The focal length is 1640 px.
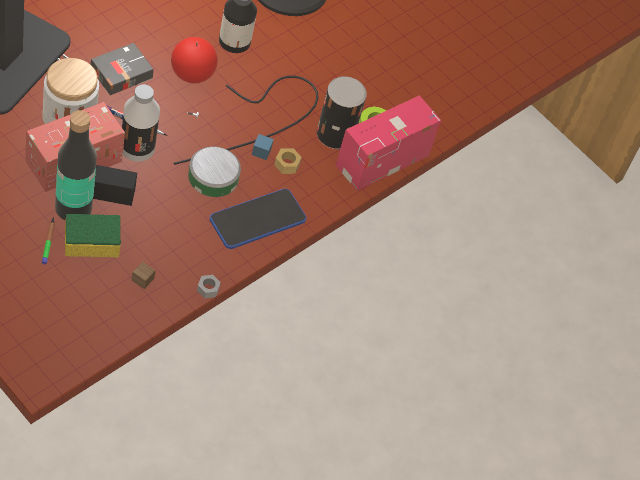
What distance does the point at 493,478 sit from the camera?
3.275 m

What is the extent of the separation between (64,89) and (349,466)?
3.331ft

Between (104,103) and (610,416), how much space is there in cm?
132.8

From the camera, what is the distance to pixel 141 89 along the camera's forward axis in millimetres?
2639

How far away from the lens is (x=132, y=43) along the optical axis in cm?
284.9

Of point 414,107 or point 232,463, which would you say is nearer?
point 414,107

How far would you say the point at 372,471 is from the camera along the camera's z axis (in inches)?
127.52

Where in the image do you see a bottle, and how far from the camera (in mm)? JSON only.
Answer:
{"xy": [140, 124], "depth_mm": 2659}

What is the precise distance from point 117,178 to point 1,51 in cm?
31.5

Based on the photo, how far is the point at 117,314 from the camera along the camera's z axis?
2564 mm

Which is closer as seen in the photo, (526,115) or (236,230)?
(236,230)

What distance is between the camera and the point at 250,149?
279.3cm

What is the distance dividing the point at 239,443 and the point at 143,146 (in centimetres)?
76.9

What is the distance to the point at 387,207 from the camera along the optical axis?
11.871ft

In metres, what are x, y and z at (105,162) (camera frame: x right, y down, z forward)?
(-0.353, -0.128, 2.706)

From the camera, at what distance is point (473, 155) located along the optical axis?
12.284 feet

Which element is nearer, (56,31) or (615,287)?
(56,31)

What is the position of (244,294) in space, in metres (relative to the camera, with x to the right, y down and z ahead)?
(-0.157, 0.114, 3.426)

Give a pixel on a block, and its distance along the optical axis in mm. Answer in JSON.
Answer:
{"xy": [262, 147], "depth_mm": 2766}
